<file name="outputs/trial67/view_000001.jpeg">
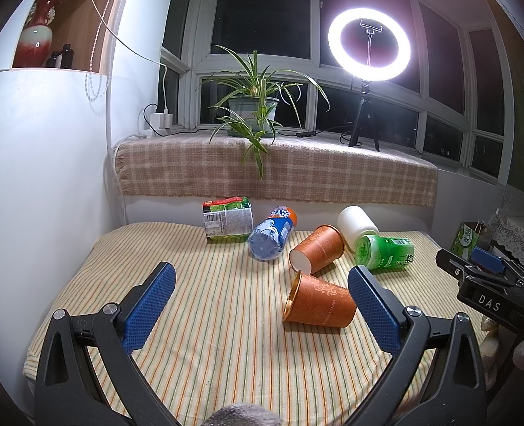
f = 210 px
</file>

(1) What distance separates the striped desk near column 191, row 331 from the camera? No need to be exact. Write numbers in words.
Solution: twenty-three centimetres
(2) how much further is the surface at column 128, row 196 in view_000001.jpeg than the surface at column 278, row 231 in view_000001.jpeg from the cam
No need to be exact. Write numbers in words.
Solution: eleven centimetres
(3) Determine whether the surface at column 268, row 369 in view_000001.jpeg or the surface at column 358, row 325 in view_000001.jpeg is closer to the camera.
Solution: the surface at column 268, row 369 in view_000001.jpeg
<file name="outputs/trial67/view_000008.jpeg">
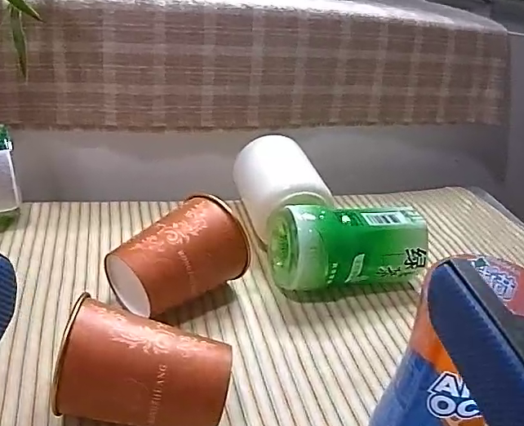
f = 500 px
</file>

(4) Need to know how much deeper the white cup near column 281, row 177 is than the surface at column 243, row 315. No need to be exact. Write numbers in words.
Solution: six centimetres
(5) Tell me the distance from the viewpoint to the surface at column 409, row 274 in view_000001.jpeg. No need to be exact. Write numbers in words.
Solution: thirty-four centimetres
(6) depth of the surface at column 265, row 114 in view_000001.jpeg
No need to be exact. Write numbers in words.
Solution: thirty-nine centimetres
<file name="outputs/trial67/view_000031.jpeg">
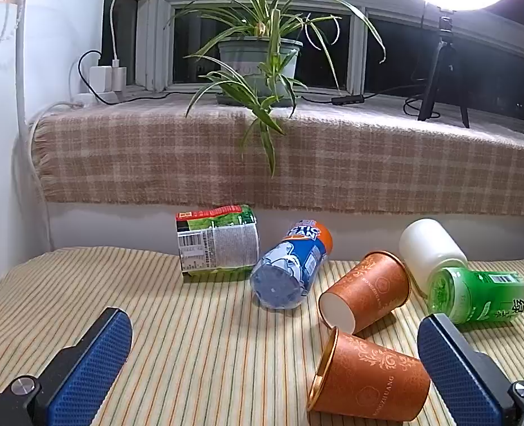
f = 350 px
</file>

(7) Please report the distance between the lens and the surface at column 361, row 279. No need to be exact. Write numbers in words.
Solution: thirty-three centimetres
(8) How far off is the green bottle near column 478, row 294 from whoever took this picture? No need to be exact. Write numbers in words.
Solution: thirty-two centimetres
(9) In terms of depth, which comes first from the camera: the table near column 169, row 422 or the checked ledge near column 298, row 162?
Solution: the table
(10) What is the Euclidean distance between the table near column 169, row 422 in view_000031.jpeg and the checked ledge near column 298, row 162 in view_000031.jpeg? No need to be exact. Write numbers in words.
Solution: thirty-six centimetres
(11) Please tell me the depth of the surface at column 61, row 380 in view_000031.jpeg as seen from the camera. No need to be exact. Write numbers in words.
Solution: seven centimetres
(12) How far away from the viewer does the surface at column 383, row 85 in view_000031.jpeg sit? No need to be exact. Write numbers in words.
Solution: one hundred seventeen centimetres
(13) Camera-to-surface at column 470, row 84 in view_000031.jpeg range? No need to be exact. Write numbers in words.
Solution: one hundred fifteen centimetres
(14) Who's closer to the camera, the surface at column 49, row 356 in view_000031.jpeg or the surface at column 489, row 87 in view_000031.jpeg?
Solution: the surface at column 49, row 356 in view_000031.jpeg
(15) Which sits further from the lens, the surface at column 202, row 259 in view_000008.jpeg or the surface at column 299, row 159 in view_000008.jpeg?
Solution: the surface at column 299, row 159 in view_000008.jpeg
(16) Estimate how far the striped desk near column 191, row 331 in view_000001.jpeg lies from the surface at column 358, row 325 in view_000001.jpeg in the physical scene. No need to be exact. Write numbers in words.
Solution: twenty-three centimetres
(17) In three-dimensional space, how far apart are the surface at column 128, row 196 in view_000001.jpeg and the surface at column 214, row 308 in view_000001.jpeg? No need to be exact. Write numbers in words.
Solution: forty centimetres
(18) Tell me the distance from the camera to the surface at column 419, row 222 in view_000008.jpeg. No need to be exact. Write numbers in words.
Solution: thirty-nine centimetres
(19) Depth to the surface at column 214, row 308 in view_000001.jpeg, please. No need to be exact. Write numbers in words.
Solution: twenty-seven centimetres
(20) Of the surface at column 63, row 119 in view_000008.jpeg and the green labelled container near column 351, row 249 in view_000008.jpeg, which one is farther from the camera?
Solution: the surface at column 63, row 119 in view_000008.jpeg
